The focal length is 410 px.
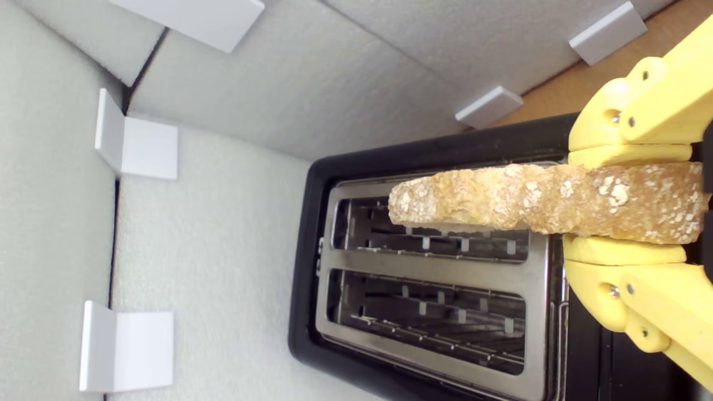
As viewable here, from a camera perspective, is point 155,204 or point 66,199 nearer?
point 66,199

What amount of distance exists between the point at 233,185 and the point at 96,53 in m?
0.204

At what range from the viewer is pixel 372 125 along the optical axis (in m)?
0.562

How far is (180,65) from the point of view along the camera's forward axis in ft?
1.459

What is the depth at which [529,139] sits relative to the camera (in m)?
0.288

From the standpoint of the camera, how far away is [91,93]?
437 mm

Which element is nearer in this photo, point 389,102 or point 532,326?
point 532,326

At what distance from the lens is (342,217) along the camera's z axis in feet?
1.436

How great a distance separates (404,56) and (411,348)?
30.8 cm

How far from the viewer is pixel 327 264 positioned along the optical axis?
0.428m

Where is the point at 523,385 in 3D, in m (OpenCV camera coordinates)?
(0.114, 0.111, 0.266)

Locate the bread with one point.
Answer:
(501, 197)

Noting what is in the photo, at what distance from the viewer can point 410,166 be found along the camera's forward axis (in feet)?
1.214

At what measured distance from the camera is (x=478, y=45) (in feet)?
1.503

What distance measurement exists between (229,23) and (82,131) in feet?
0.588

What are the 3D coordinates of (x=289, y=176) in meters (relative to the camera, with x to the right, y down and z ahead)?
(-0.080, -0.051, 0.606)

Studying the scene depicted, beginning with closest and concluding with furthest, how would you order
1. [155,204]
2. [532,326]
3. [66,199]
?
[532,326], [66,199], [155,204]
